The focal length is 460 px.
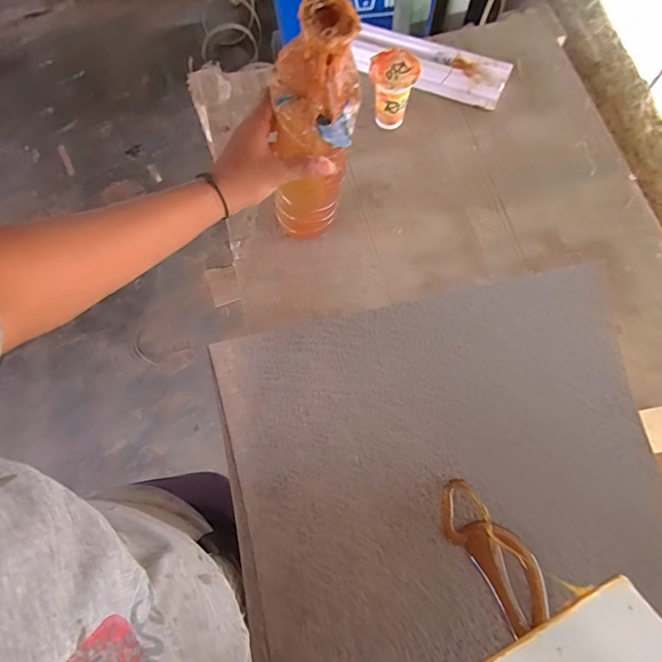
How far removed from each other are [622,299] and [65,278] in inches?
25.60

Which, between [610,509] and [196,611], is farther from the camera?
[610,509]

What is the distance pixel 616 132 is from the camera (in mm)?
1007

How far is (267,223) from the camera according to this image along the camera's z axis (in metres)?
0.668

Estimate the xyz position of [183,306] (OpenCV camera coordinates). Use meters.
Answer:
(-0.481, -0.078, 1.495)

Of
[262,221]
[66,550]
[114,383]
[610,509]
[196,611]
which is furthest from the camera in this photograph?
[114,383]

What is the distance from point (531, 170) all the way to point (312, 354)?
0.476m

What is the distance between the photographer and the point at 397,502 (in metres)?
0.446

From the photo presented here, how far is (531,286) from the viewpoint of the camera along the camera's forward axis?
46.9 centimetres

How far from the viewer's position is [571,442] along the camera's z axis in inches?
18.25

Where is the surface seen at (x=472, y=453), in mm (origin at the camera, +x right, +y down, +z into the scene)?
(141, 123, 458)

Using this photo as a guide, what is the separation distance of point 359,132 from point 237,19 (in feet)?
5.559

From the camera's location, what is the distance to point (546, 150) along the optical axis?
69.8 centimetres

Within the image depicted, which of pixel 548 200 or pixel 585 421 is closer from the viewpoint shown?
pixel 585 421

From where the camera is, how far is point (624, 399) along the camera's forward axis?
47.1 centimetres

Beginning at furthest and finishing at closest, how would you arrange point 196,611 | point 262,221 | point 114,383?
point 114,383 > point 262,221 > point 196,611

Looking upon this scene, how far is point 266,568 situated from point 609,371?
0.396 meters

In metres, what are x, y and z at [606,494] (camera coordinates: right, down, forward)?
(0.271, 0.161, 0.451)

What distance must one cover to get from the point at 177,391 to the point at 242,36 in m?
1.512

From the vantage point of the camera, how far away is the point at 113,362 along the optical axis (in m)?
1.435

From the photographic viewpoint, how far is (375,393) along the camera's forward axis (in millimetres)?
458

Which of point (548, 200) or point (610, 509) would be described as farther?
point (548, 200)

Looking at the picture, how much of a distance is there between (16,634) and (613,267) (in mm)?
711
